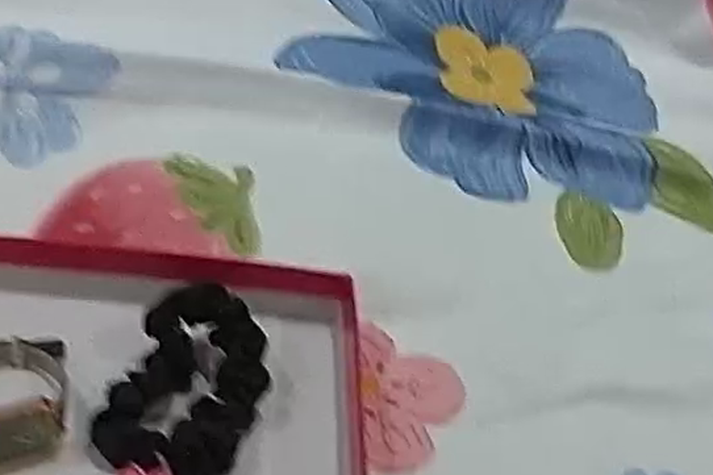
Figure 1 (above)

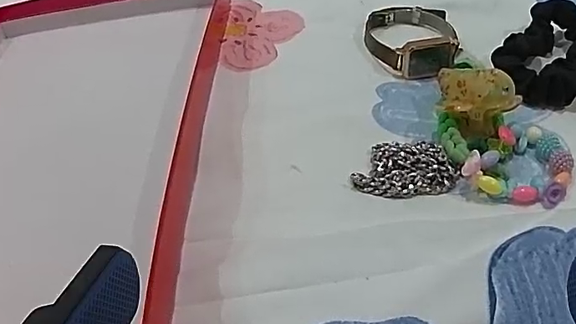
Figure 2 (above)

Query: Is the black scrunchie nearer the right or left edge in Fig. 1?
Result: left
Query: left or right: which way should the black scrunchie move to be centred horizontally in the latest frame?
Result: left
